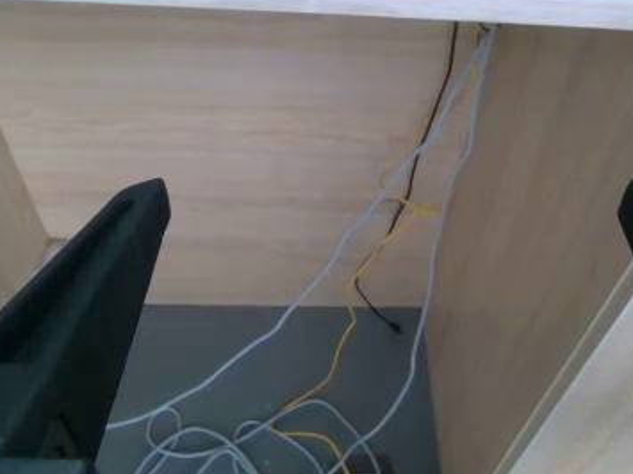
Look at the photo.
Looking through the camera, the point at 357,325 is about 47.3 inches away.
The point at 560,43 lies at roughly 22.6 inches from the camera.
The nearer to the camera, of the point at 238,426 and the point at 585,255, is the point at 585,255.
